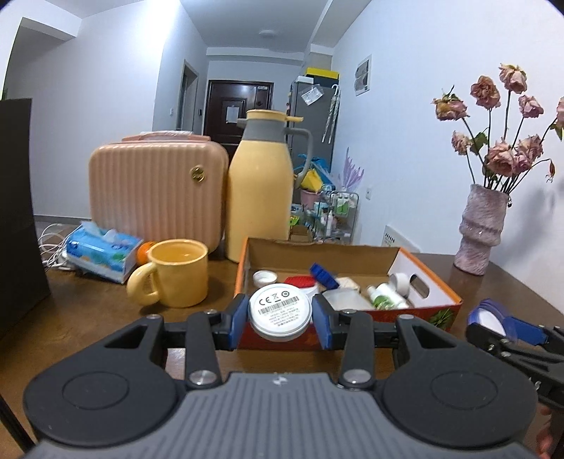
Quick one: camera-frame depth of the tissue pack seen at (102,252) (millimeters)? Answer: 379 millimeters
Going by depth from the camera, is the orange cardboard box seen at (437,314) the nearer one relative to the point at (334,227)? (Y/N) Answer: Y
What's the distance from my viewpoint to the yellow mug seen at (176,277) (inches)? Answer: 13.9 inches
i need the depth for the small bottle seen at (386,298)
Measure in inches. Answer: 15.8 inches
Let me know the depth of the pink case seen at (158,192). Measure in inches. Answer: 18.6 inches
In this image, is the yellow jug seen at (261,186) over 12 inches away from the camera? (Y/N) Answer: Y
